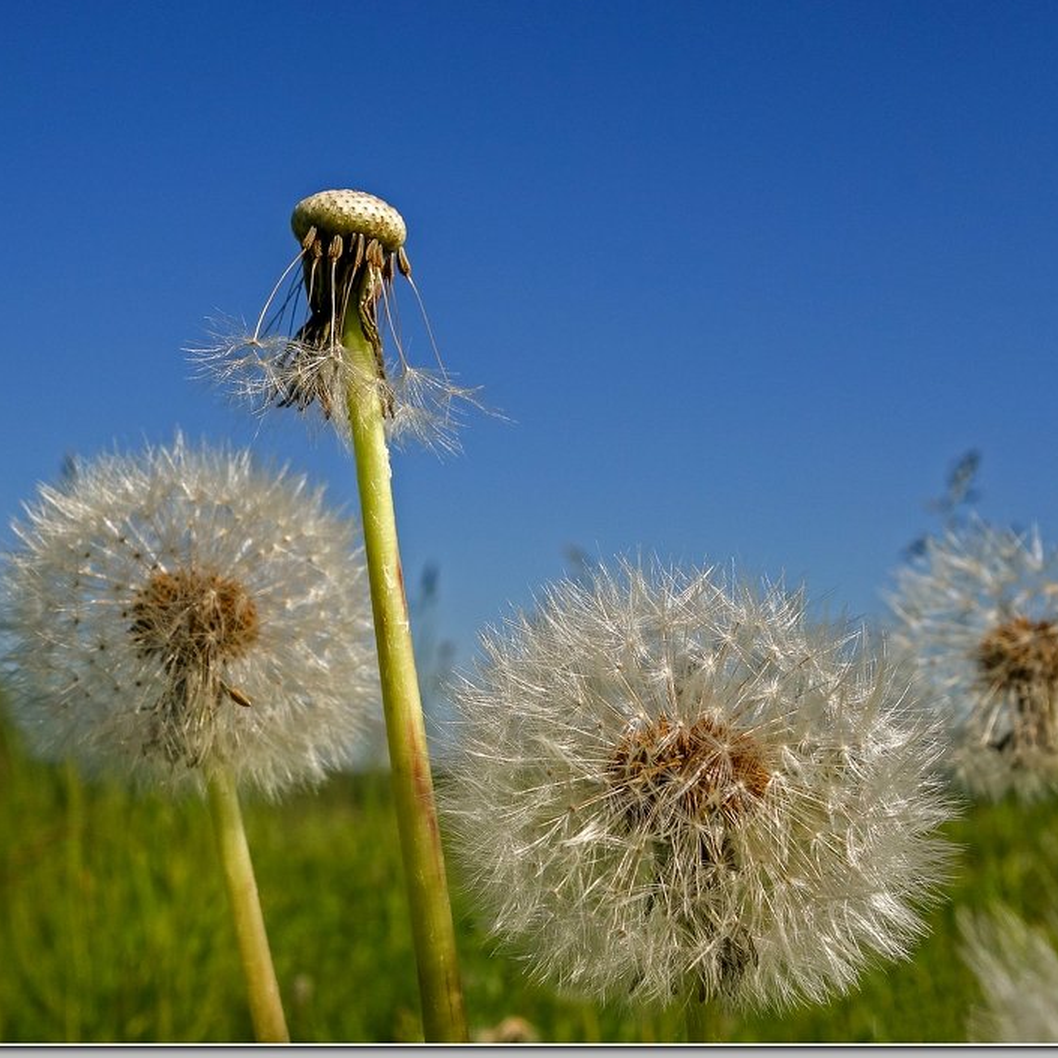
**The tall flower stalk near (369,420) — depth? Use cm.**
20.4 centimeters

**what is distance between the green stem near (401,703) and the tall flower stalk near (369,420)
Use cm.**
2.9 centimeters

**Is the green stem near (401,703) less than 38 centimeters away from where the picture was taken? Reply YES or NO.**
YES

